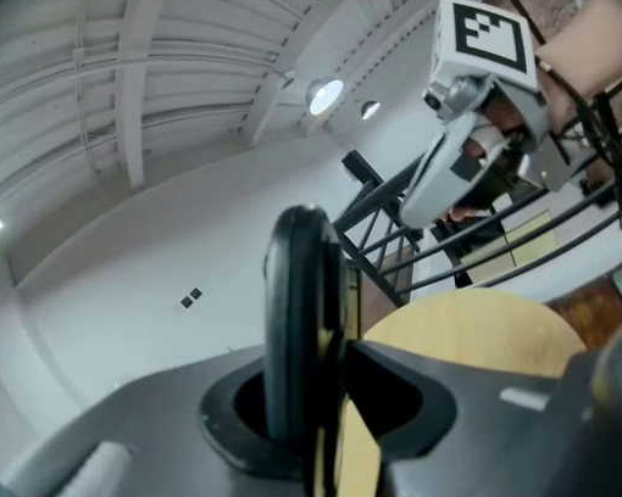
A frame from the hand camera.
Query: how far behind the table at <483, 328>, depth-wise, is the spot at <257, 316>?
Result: It's 1.47 metres deeper.
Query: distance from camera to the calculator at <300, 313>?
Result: Around 0.06 metres.
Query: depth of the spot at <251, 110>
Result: 2.17 metres, roughly.
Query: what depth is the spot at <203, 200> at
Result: Estimated at 1.86 metres.
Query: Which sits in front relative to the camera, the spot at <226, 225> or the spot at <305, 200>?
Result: The spot at <226, 225> sits closer.
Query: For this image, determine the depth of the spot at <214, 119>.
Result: Depth: 1.87 metres.
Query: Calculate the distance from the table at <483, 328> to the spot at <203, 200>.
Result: Straight line: 2.32 metres.
